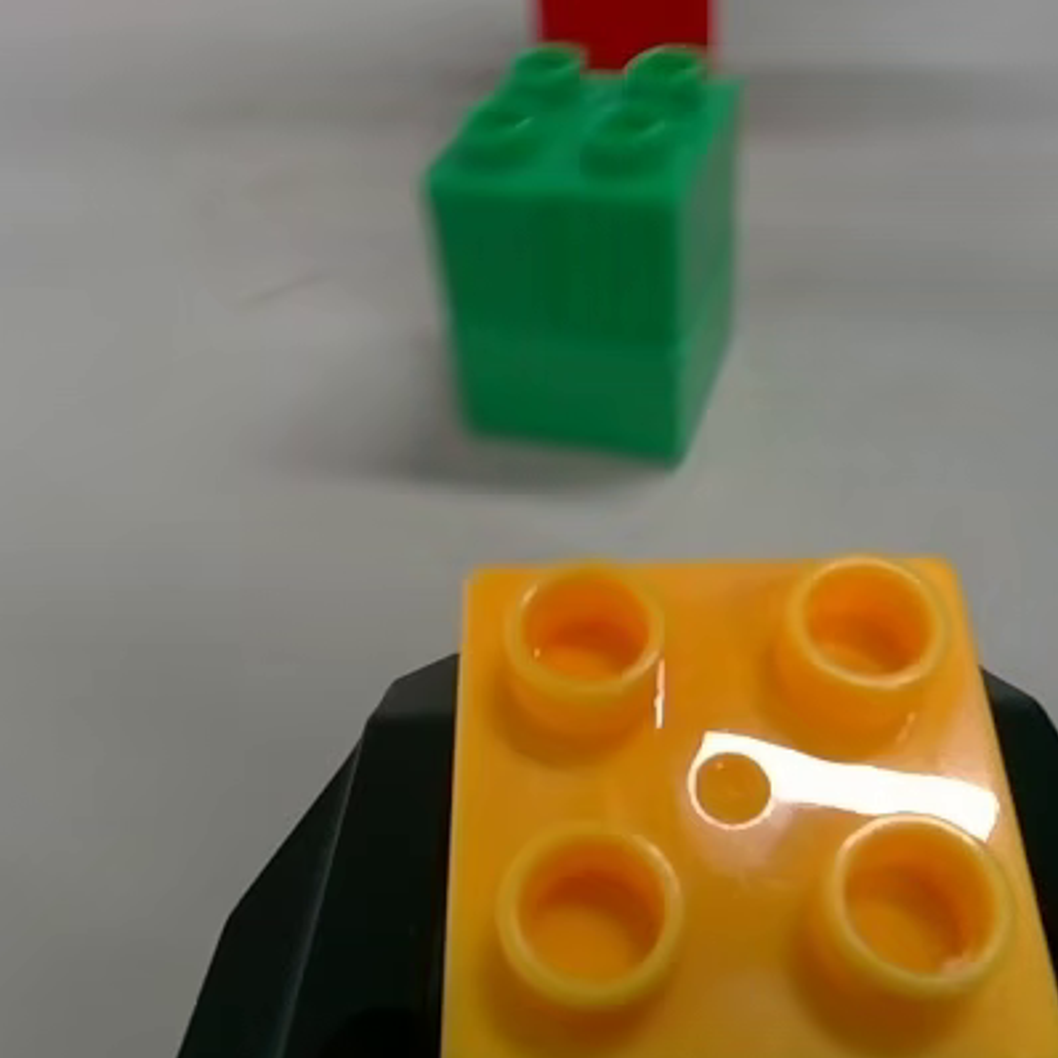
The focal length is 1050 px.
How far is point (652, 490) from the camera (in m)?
0.151
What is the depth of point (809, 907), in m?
0.060
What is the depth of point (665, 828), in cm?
6.4
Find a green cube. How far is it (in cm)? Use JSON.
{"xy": [586, 251], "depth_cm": 13.2}
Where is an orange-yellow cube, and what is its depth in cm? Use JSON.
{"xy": [745, 846], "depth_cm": 6.3}
